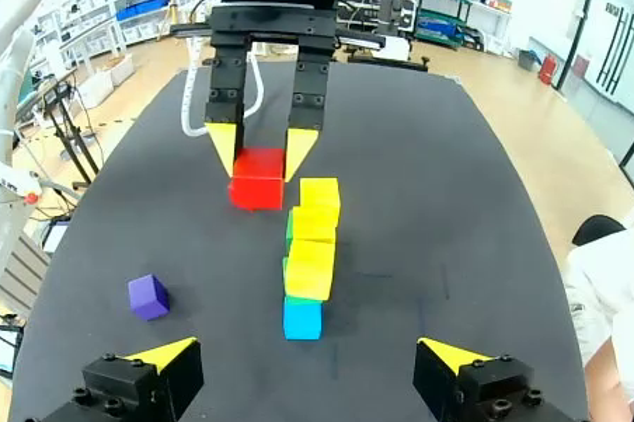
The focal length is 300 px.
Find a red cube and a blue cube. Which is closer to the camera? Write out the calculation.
Red cube: pixel (258, 173), depth ≈ 17.4 cm
Blue cube: pixel (302, 318), depth ≈ 23.3 cm
Comparison: 17.4 < 23.3
Answer: red cube
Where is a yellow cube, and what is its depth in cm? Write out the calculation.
Location: (312, 260)
Opposite edges: (305, 297), (313, 241)
Size in the image = √((313 − 305)² + (297 − 241)²) = 57 px
Real size ≈ 3.8 cm
Distance = focal length × real size ÷ size in the image = 300 × 3.8 ÷ 57 = 20.0 cm
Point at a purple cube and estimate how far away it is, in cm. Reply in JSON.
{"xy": [149, 302], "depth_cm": 23.2}
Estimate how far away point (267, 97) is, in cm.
48.7
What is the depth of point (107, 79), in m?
2.043
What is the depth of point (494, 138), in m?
0.452
